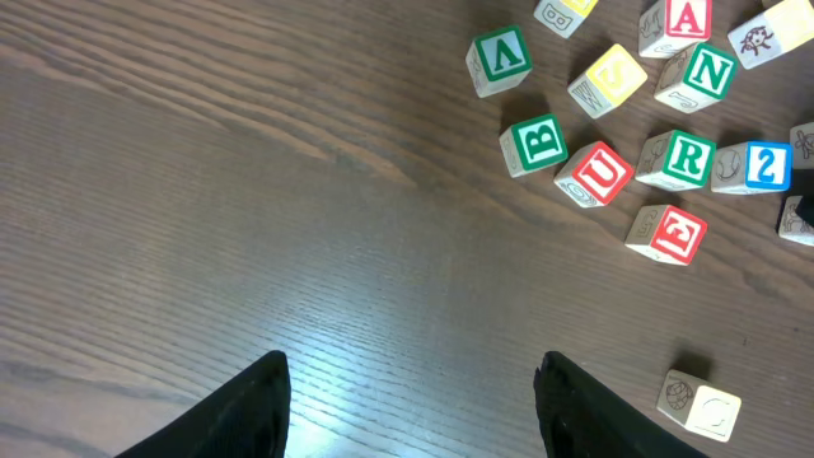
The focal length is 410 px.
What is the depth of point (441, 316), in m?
0.284
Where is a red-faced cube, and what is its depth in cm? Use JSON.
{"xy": [594, 176], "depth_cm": 25.7}
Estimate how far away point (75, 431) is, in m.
0.274
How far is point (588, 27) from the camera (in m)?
0.287
